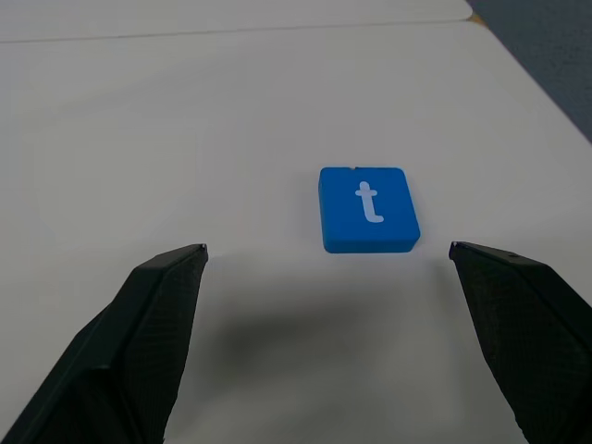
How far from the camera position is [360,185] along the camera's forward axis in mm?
126

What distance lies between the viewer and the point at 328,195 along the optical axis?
0.123 meters

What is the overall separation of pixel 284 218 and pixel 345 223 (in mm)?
25

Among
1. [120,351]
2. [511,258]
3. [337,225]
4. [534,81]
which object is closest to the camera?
[120,351]

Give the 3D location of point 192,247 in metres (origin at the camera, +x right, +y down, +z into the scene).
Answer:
(-0.026, 0.007, 0.095)

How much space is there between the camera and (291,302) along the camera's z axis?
11.2cm

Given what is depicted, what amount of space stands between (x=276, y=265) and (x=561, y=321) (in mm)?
78

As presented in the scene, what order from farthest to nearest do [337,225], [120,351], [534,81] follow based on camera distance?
[534,81] → [337,225] → [120,351]

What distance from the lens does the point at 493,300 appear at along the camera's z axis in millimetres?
82

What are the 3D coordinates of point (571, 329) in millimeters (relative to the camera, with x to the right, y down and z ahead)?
(46, 18, 60)

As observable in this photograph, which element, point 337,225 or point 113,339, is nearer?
point 113,339

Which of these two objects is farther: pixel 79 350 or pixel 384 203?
pixel 384 203

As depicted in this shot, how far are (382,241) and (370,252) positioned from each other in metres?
0.010

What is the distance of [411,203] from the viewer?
0.124 meters

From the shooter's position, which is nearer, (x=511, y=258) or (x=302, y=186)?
(x=511, y=258)

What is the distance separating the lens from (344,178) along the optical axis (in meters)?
0.127

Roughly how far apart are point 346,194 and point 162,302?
0.240 feet

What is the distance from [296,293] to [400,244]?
3.7 centimetres

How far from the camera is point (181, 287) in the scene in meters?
0.081

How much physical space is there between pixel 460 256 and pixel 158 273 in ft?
0.251

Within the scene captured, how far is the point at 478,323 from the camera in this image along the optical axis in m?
0.089

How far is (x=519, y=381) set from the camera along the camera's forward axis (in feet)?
0.233

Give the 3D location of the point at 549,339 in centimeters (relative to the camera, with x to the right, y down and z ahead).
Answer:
(4.5, 2.1, 6.3)
